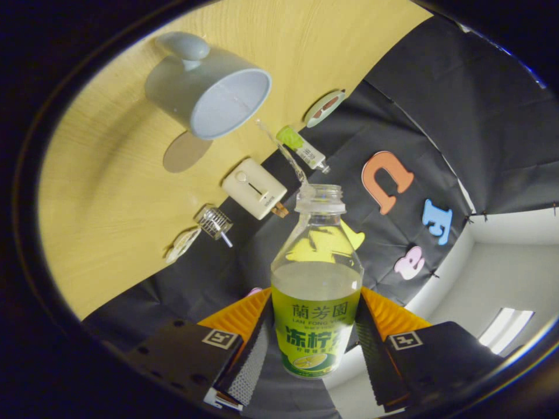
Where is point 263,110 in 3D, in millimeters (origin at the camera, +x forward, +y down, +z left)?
(405, -278, 53)

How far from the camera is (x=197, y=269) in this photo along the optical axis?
81.0cm

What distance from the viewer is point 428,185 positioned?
2.828 ft

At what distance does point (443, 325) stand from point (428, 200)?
1174 mm

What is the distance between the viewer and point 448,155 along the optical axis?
29.97 inches

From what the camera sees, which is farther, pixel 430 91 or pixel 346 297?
pixel 430 91

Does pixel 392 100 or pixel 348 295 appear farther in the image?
pixel 392 100

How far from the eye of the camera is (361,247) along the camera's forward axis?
0.894m

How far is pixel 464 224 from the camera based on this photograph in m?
0.930

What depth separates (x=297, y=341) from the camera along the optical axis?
3.79 inches

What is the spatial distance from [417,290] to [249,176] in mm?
1423

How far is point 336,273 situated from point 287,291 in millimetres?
31

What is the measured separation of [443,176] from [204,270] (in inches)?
60.42

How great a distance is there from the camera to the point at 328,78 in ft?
1.461

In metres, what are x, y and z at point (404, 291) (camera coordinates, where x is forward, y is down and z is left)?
(0.972, 0.670, -0.842)

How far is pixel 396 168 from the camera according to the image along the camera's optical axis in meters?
0.836

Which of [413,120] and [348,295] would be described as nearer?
[348,295]
